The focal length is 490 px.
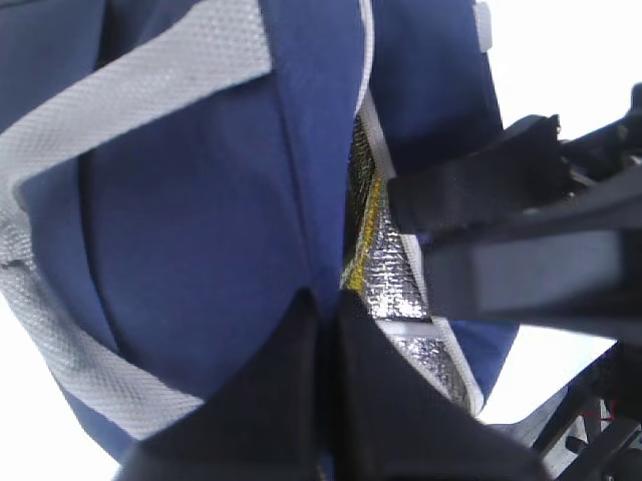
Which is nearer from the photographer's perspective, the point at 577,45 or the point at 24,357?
the point at 24,357

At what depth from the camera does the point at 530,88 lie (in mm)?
415

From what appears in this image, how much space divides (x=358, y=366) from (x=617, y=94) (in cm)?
52.8

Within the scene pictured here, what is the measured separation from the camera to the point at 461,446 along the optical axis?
6.0cm

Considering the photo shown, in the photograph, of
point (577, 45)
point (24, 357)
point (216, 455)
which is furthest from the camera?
point (577, 45)

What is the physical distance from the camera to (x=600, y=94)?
0.482 m

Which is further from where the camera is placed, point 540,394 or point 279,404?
point 540,394

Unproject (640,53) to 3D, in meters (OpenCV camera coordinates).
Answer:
(0.333, -0.178, 0.518)

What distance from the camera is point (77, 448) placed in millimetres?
297

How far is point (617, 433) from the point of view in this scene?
562 millimetres

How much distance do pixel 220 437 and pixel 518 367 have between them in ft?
1.589

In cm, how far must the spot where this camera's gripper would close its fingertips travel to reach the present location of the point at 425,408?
5.1

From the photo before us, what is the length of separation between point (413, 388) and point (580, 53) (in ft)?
1.578

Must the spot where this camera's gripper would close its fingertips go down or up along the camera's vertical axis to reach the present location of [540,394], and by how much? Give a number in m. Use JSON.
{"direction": "down", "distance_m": 0.141}

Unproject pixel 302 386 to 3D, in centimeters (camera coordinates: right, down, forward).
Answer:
(-0.3, 2.5, 7.7)

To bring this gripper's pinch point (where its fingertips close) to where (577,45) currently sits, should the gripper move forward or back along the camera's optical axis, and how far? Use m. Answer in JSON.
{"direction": "forward", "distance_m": 0.338}

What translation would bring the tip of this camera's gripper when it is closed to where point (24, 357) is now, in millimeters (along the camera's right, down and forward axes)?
(-169, 43, 160)

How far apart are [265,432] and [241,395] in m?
0.012

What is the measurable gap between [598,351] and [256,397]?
1.908 feet

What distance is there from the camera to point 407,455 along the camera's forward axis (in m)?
0.058

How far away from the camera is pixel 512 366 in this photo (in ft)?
1.577

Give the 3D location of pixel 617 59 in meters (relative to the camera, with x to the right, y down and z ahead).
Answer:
(0.295, -0.164, 0.495)

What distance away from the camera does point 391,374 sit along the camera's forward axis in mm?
82

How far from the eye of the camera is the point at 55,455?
29.2cm

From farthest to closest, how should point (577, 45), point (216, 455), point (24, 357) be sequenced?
point (577, 45) > point (24, 357) > point (216, 455)

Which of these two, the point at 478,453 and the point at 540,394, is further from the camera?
the point at 540,394
